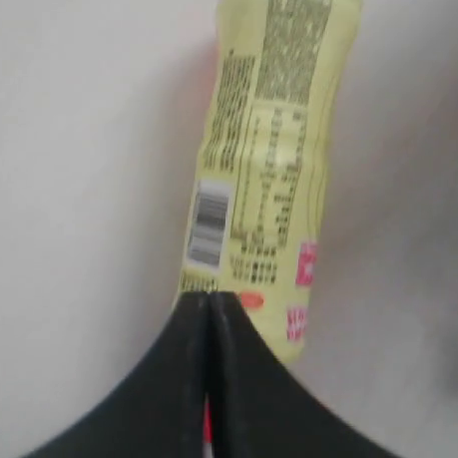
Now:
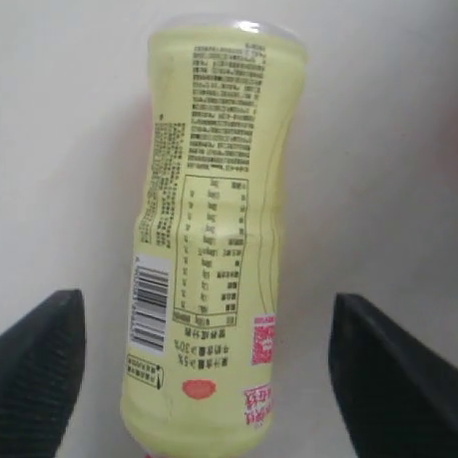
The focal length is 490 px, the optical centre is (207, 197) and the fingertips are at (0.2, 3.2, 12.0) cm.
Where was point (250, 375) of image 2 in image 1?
[293, 295]
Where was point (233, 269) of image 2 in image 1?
[287, 194]
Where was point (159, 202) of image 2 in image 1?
[224, 130]
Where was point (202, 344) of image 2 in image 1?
[255, 261]
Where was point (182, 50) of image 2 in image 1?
out of view
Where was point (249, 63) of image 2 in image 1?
[318, 3]
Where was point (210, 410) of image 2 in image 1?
[257, 320]
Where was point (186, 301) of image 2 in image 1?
[243, 221]
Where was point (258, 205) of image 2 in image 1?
[313, 137]
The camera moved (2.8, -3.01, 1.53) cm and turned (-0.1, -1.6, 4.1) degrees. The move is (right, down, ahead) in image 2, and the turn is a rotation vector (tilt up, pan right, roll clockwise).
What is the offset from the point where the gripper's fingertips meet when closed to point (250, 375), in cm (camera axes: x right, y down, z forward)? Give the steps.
Match in image 1: (293, 295)
Lens distortion: small
Without the rotation = (293, 295) rotated by (0.1, 1.6, -4.1) degrees = (314, 288)
Parallax in y = 288 - 375 = -87 px
Pixels from centre = 288 - 197 = 91 px
Depth = (focal length · move down - pixels from centre · move ahead) / parallax = (490 · (-3.01) - 91 · 1.53) / (-87) = (-1474.9 - 139.23) / (-87) = -1614.13 / (-87) = 18.6 cm
Right of the camera = (x - centre x) · depth / focal length = (250 - 207) · 18.6 / 490 = 1.6 cm
Down from the camera = (y - centre y) · depth / focal length = (375 - 197) · 18.6 / 490 = 6.8 cm
From the fingertips = (right, down, depth) - fingertips = (1.6, 6.8, 18.6) - (0.2, 3.2, 12.0) = (1.4, 3.6, 6.6) cm
Between the fingers? no
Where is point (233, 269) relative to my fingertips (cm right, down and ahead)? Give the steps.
Match in image 1: (287, 194)
Lens distortion: small
Without the rotation = (287, 194) rotated by (0.1, 1.6, -4.1) degrees = (301, 187)
Parallax in y = 187 - 269 = -82 px
Pixels from centre = 187 - 197 = -10 px
Depth = (focal length · move down - pixels from centre · move ahead) / parallax = (490 · (-3.01) - (-10) · 1.53) / (-82) = (-1474.9 - (-15.3)) / (-82) = -1459.6 / (-82) = 17.8 cm
Right of the camera = (x - centre x) · depth / focal length = (233 - 207) · 17.8 / 490 = 0.9 cm
Down from the camera = (y - centre y) · depth / focal length = (269 - 197) · 17.8 / 490 = 2.6 cm
From the fingertips = (right, down, depth) - fingertips = (0.9, 2.6, 17.8) - (0.2, 3.2, 12.0) = (0.7, -0.6, 5.8) cm
Between the fingers? no
